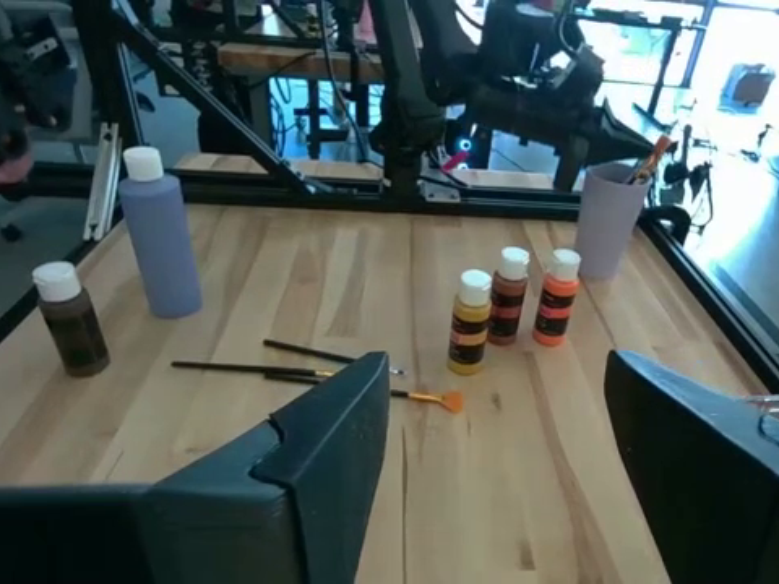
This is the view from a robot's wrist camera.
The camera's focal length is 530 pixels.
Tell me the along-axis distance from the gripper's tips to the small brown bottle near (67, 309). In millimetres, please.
About 283 mm.
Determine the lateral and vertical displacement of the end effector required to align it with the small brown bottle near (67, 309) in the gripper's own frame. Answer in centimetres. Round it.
32 cm to the left, 11 cm down.
